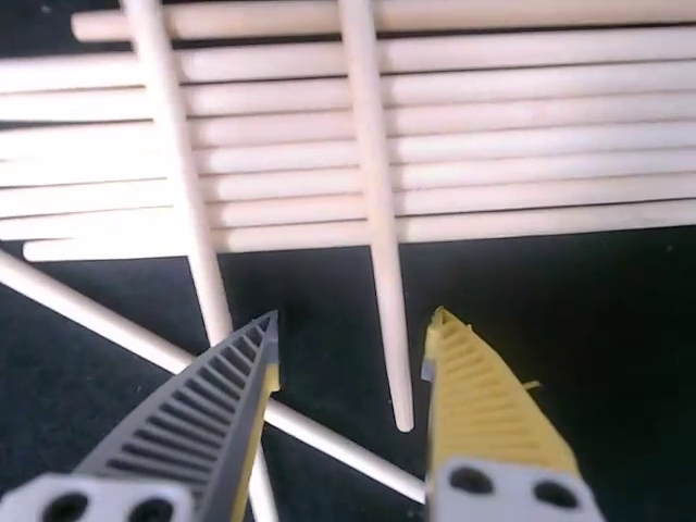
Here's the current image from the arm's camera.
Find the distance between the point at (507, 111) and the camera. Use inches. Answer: approx. 4.2 inches
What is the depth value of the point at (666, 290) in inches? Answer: approx. 4.9 inches
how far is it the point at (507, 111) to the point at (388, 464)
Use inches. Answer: approx. 4.0 inches
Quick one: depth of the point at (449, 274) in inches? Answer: approx. 4.8 inches
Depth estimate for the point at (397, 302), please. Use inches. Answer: approx. 4.7 inches
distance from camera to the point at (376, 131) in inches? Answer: approx. 4.1 inches
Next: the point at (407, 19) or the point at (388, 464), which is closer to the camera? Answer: the point at (407, 19)
